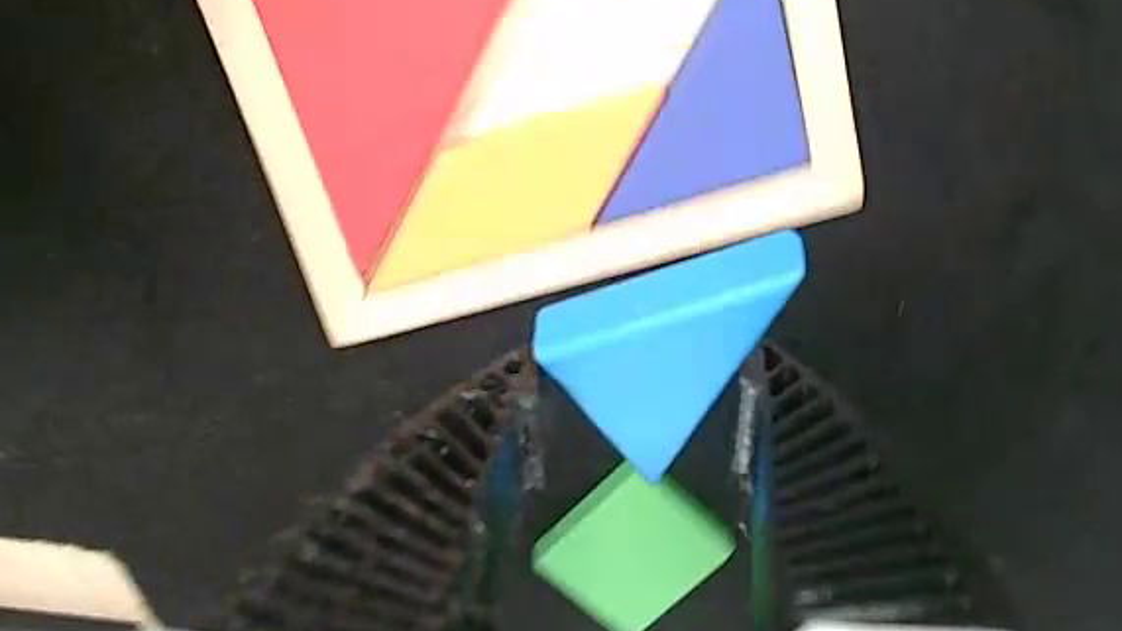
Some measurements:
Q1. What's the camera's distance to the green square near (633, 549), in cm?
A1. 22.3 centimetres

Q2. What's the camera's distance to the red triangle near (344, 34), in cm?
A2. 17.6 centimetres

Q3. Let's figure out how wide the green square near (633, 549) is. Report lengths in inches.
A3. 1.6 inches

